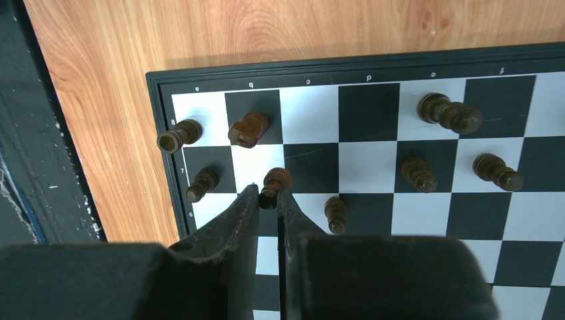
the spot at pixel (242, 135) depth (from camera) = 15.0 centimeters
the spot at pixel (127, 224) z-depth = 25.4 centimeters
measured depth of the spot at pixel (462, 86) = 16.2 centimeters
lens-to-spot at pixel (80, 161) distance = 23.8 centimeters
